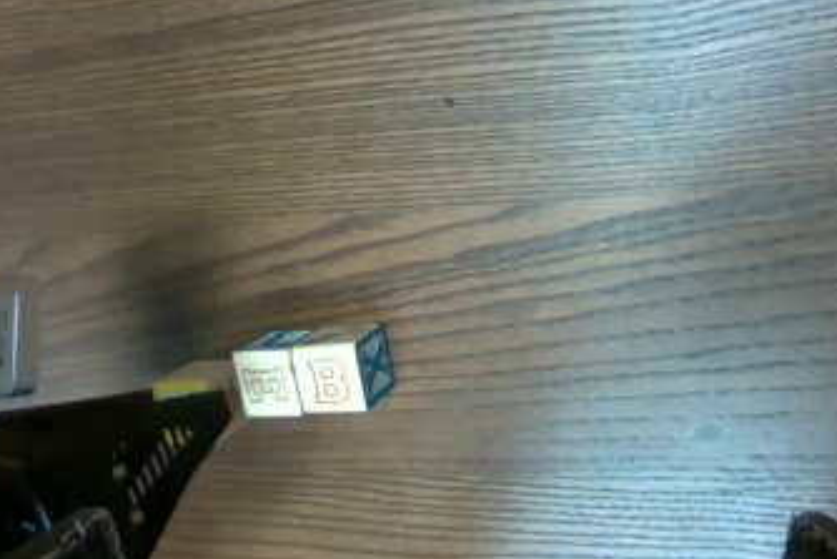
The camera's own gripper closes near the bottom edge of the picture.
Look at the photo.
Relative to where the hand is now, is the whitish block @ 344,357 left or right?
Left, as far as I can tell.
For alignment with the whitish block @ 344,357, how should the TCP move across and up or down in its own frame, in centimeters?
Move the gripper 4.3 cm left and 10.3 cm down.
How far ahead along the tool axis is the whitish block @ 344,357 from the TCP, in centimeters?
21.2 cm forward.
